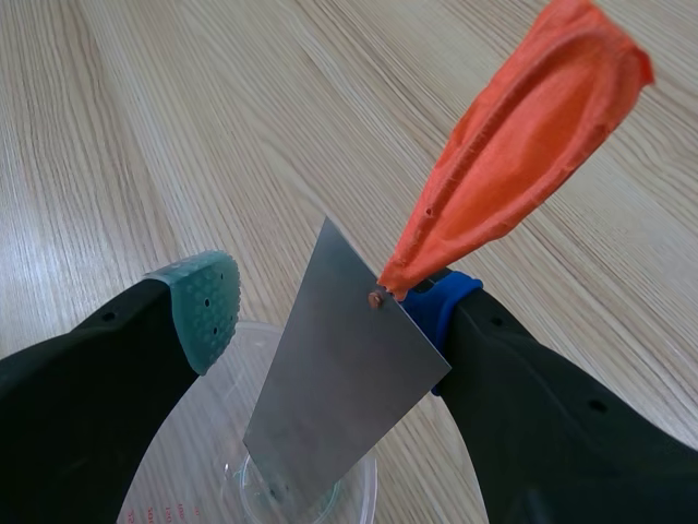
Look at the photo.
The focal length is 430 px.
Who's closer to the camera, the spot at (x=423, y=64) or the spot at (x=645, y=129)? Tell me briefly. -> The spot at (x=645, y=129).
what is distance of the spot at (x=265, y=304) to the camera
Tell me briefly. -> I'd say 240 millimetres.
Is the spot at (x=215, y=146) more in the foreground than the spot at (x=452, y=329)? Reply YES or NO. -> NO
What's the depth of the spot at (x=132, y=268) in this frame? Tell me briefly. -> 261 millimetres from the camera.
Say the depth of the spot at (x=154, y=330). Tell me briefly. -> The spot at (x=154, y=330) sits about 95 millimetres away.
